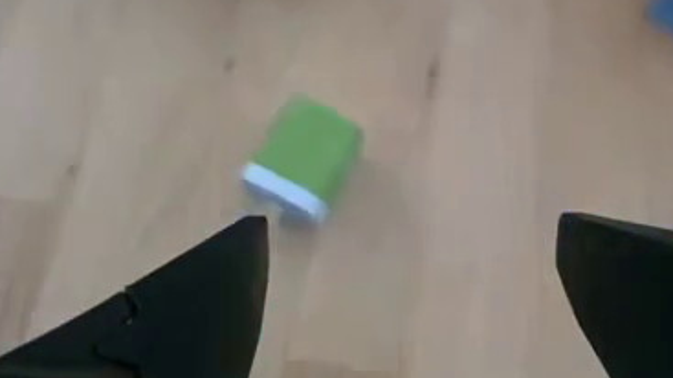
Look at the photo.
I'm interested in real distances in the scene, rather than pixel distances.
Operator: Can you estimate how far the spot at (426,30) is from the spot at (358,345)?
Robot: 5.4 in
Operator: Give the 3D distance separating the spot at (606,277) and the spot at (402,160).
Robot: 6.3 in
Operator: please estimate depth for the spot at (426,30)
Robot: 10.2 in
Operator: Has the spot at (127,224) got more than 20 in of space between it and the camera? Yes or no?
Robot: no
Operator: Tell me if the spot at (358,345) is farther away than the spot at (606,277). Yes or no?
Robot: yes
